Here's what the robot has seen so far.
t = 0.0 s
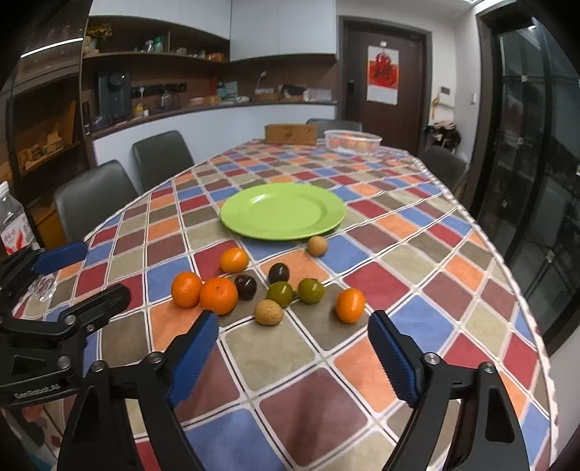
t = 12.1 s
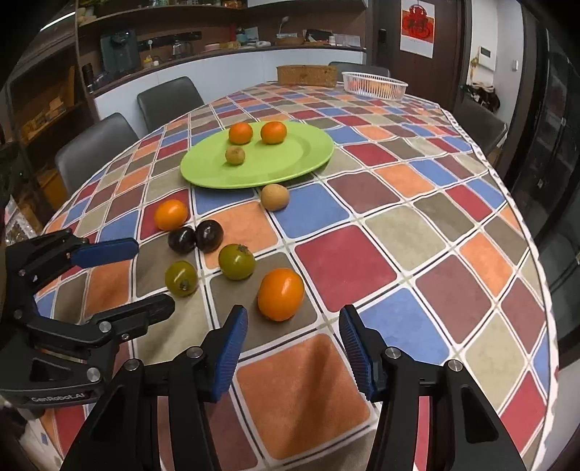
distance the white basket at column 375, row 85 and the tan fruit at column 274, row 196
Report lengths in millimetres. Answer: I'd say 697 mm.
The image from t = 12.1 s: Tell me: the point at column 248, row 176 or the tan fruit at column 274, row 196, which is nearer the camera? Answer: The tan fruit at column 274, row 196 is the nearer one.
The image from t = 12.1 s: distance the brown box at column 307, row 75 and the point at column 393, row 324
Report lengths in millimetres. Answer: I'd say 952 mm.
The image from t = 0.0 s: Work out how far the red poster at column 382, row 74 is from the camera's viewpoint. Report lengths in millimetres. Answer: Its depth is about 1632 mm.
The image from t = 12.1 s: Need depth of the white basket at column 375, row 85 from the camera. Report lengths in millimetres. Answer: Depth: 573 mm.
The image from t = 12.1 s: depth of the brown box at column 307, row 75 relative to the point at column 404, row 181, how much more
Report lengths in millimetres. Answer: 459 mm more distance.
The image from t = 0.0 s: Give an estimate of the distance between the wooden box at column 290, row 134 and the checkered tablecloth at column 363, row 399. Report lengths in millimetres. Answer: Straight line: 1029 mm.
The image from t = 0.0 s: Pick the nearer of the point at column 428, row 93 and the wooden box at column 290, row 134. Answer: Closer: the wooden box at column 290, row 134
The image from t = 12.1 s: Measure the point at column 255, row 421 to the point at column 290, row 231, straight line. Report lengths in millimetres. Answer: My estimate is 154 mm.
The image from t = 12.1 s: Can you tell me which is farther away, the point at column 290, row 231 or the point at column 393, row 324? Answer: Probably the point at column 290, row 231.
